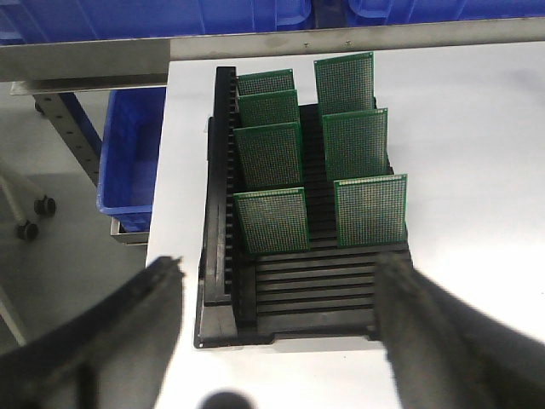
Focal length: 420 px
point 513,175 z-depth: 17.9 in.
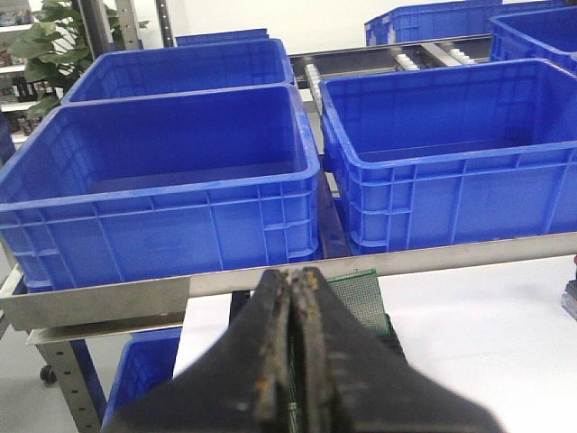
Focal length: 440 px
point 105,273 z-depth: 24.3 in.
